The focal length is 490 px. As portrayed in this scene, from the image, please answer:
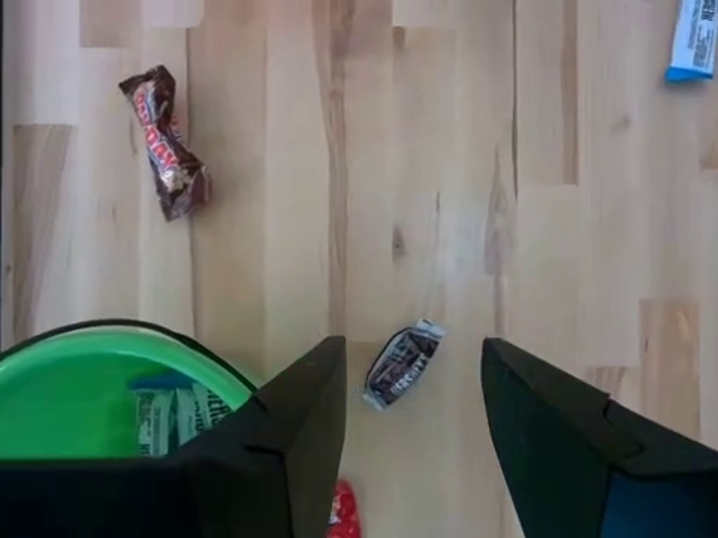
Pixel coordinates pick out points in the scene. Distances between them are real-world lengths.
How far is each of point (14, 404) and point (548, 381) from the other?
0.244 metres

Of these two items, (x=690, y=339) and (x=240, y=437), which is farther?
(x=690, y=339)

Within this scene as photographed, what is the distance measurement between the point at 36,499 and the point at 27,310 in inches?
14.42

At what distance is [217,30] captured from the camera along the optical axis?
1.117ft

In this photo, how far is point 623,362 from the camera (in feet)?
1.093

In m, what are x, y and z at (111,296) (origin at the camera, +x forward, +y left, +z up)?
(0.338, 0.171, -0.019)

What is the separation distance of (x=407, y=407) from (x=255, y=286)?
0.443ft

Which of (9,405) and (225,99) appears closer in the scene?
(9,405)

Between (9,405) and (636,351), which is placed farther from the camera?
(636,351)

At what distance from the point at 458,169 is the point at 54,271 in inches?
11.37

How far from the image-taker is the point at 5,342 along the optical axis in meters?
0.338

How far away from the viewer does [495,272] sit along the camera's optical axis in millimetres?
335

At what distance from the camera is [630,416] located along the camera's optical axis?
68 millimetres

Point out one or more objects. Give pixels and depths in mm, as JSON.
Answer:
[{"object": "small dark candy", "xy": [403, 362], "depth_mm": 320}]

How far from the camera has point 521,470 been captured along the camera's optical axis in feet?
0.273

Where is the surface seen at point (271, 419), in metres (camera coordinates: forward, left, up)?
(0.067, 0.012, -0.021)

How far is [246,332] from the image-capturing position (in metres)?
0.337

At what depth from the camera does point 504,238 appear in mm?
336
